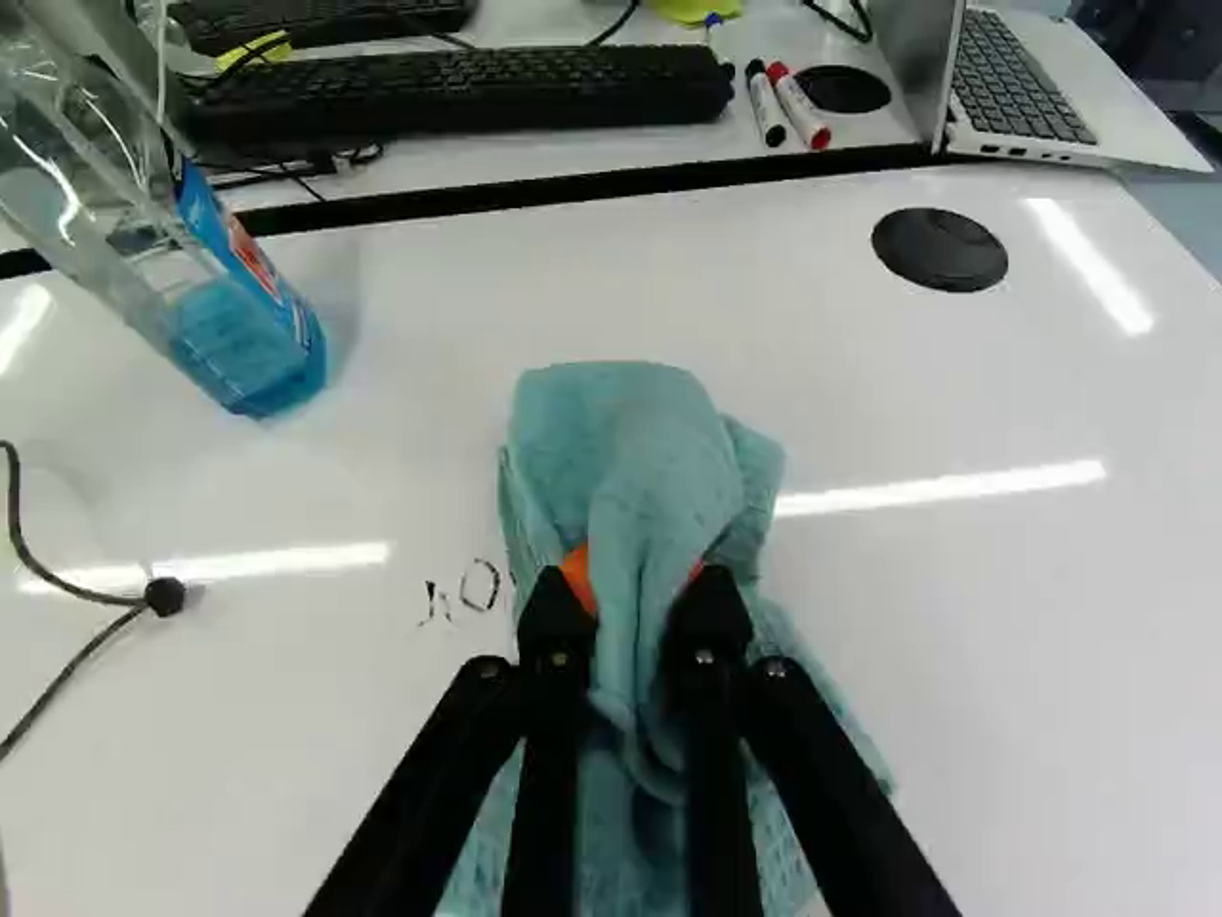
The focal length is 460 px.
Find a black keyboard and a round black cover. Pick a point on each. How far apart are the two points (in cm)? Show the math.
Black keyboard: at (1007, 94), depth ≈ 38.2 cm
Round black cover: at (940, 249), depth ≈ 31.3 cm
Difference in the image plane ≈ 20.8 cm
Depth difference = 38.2 - 31.3 = 6.9 cm
Total distance = sqrt(difference in the image plane^2 + depth difference^2) = sqrt(20.8^2 + 6.9^2) = 21.9 cm
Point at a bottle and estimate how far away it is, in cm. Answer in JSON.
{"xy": [205, 291], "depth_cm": 20.1}
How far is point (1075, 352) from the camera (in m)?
0.272
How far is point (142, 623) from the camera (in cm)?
20.5
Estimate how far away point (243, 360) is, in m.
0.228
